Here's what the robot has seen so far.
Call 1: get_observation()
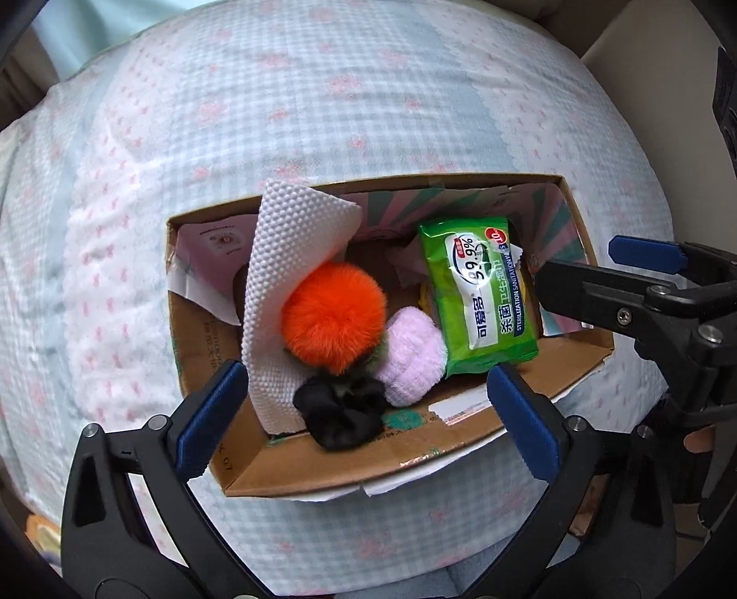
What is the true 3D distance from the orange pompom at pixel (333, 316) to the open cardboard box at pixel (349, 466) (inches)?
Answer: 3.6 inches.
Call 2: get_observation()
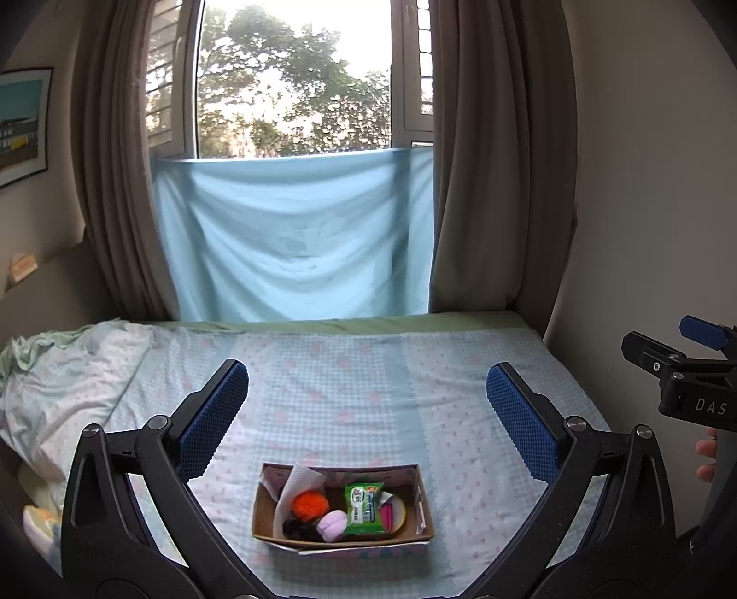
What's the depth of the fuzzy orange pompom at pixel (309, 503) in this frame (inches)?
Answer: 16.3 inches.
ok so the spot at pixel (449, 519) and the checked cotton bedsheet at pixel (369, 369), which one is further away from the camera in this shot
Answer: The checked cotton bedsheet at pixel (369, 369).
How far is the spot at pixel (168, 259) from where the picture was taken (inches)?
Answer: 44.9 inches.
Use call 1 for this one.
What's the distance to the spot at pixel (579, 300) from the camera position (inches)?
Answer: 3.0 inches.
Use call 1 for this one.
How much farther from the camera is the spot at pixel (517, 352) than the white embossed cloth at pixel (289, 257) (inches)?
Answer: 1.2 inches.
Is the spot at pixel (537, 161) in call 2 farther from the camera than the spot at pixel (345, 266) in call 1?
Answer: Yep.
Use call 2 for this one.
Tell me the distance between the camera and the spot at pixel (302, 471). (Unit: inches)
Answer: 17.9 inches.
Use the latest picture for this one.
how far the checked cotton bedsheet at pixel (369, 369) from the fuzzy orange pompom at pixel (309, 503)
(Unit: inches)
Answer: 19.0 inches.
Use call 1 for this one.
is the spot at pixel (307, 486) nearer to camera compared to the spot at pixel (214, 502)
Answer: Yep.
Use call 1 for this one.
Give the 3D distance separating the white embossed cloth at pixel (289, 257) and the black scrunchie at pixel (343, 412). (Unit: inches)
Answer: 4.0 inches.
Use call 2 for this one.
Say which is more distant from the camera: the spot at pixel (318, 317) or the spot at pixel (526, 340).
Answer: The spot at pixel (318, 317).
